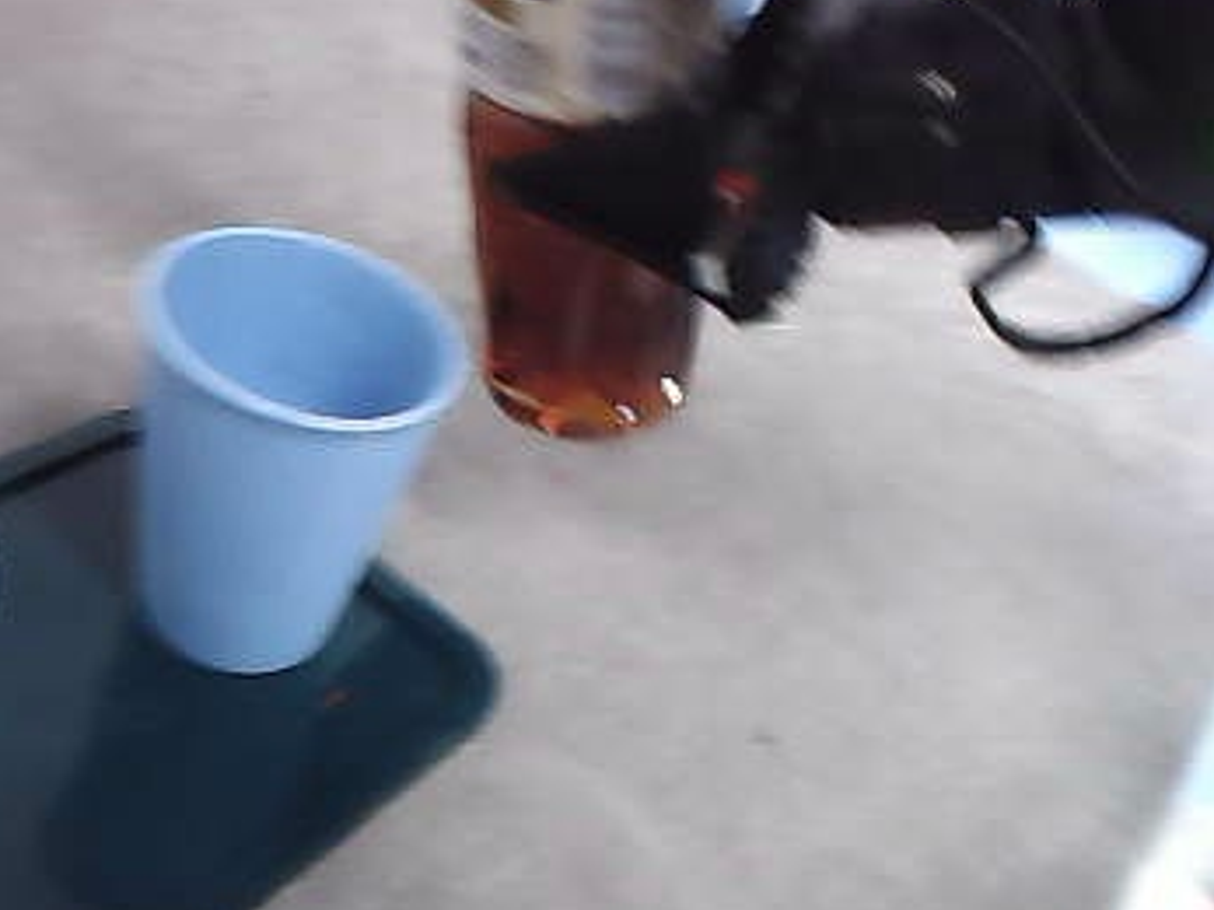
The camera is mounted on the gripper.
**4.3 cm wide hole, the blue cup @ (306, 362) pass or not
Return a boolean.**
false

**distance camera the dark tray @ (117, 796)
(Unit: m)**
That's 0.435 m.

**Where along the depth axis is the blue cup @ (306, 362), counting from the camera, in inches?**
Approximately 18.8 in.

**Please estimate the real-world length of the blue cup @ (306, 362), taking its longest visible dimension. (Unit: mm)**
It measures roughly 128 mm.

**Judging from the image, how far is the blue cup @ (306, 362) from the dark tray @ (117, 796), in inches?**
Best guess: 5.5 in.

